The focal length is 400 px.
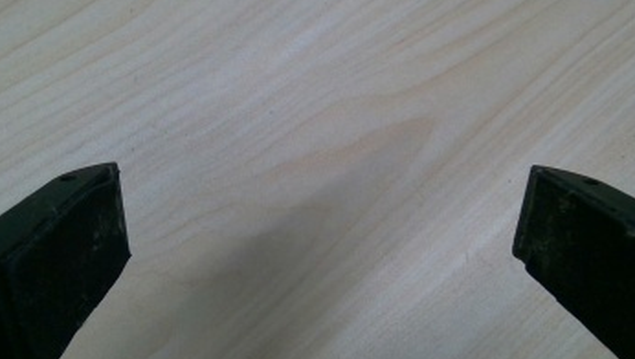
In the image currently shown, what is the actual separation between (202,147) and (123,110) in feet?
0.109

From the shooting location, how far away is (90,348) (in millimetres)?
132

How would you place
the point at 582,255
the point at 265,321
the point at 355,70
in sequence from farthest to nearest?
the point at 355,70
the point at 265,321
the point at 582,255

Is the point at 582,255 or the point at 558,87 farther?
the point at 558,87

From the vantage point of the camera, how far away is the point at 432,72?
6.65 inches

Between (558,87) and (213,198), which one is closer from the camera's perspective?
(213,198)

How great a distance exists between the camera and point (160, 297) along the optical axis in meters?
0.138

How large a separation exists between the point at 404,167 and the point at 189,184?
0.083 meters

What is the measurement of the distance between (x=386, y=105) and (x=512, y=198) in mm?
63

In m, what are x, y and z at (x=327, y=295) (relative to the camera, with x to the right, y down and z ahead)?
(0.003, 0.043, 0.147)

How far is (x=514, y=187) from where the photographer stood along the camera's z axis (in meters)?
0.166

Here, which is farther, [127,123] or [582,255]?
[127,123]

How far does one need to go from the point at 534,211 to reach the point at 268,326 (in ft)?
0.313

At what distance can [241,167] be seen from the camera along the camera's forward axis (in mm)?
150

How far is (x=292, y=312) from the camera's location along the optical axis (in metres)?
0.144

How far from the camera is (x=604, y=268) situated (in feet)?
0.242

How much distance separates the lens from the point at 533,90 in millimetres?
175

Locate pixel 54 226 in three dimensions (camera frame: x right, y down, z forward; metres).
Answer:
(-0.044, 0.008, 0.064)

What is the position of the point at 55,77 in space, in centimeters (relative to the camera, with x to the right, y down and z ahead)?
(-10.0, -3.9, 14.5)

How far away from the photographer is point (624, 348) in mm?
72

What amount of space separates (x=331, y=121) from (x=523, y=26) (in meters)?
0.099

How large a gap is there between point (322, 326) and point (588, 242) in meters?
0.094

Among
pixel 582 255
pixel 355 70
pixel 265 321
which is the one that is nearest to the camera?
pixel 582 255
